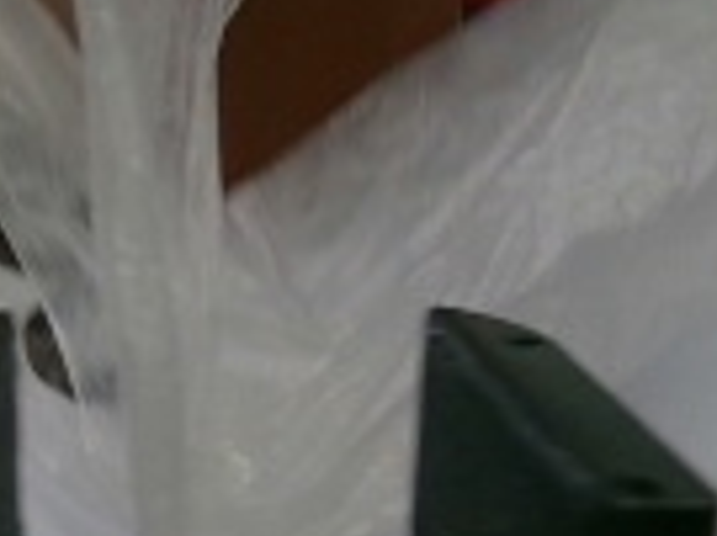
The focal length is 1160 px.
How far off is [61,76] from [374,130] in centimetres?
5.0

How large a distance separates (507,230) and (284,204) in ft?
0.11

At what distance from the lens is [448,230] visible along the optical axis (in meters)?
0.18

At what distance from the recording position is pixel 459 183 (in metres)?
0.19

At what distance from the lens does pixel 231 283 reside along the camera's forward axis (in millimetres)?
174

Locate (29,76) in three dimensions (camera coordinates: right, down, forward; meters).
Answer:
(-0.050, -0.029, 0.170)

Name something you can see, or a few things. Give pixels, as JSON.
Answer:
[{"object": "bag", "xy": [172, 214]}]

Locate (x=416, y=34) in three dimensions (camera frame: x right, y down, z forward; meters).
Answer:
(0.008, -0.035, 0.181)

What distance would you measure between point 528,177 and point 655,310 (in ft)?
0.09

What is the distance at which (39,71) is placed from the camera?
6.65 inches

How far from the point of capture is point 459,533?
0.302ft

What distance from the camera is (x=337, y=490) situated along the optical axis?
0.15 meters

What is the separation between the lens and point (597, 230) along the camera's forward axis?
0.596 feet

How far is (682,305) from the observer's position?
17.3cm
